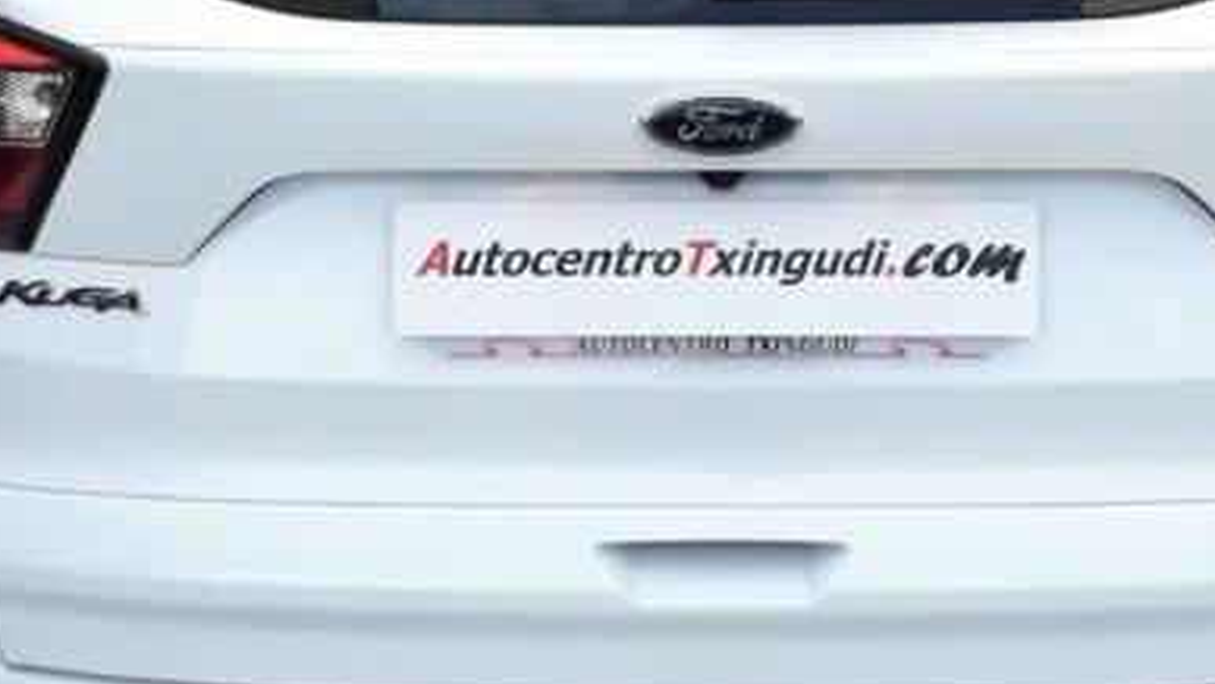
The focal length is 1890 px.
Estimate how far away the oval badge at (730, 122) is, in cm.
151.2
